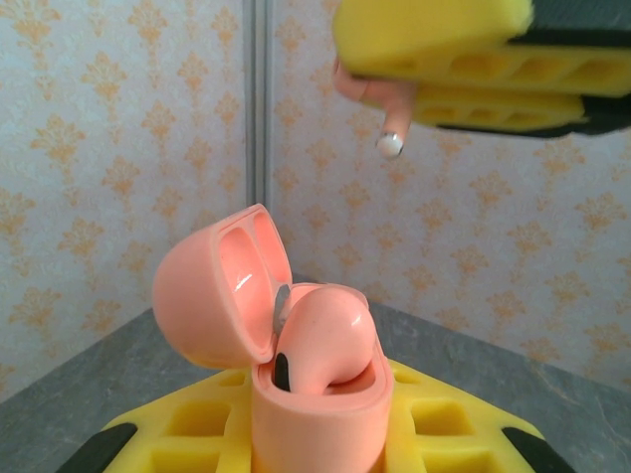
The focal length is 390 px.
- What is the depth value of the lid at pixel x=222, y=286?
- About 4.7 centimetres
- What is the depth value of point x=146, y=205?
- About 56.5 centimetres
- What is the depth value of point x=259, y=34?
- About 63.4 centimetres
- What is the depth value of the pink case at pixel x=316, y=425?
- About 4.9 centimetres
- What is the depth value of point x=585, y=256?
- About 55.1 centimetres
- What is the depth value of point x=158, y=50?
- About 51.1 centimetres
